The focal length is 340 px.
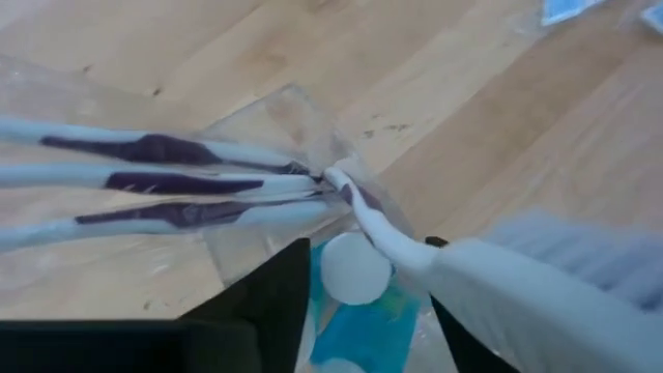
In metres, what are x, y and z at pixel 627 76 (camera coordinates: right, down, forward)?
(0.190, -0.074, 0.216)

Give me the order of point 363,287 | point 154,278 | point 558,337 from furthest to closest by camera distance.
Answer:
1. point 154,278
2. point 363,287
3. point 558,337

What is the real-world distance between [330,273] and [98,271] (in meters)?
0.17

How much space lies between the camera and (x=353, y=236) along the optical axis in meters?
0.10

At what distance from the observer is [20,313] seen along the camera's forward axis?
0.631 feet

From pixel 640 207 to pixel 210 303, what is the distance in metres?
0.25

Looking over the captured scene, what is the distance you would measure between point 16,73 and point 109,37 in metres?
0.06

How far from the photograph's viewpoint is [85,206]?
0.20 m

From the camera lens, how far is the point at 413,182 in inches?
8.07

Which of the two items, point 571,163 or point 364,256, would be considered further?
point 571,163

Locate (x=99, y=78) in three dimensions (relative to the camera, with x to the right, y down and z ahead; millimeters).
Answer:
(-154, -73, 218)

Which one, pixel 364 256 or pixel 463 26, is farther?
pixel 463 26

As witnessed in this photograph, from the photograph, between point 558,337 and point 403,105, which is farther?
point 403,105

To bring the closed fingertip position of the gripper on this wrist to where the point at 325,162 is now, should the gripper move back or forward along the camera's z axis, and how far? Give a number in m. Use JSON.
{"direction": "forward", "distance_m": 0.098}

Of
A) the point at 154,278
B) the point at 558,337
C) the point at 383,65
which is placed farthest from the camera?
the point at 383,65

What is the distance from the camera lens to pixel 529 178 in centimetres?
20.5

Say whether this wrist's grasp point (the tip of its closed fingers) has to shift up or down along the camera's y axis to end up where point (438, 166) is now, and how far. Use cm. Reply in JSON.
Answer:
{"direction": "up", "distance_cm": 3.4}

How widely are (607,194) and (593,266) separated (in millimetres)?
46

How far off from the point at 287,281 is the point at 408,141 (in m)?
0.15

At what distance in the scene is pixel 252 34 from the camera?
0.22 meters

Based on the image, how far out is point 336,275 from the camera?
0.10 metres

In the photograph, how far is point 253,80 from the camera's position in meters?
0.22

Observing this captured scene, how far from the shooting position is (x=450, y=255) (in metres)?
0.09

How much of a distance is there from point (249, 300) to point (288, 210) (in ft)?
0.24

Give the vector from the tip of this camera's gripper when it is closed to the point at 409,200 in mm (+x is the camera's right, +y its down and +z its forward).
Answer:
(36, -13, 94)

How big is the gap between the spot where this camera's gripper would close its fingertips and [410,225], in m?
0.10

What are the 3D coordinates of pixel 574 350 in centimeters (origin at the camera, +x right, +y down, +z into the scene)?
(3.5, 2.3, 4.8)
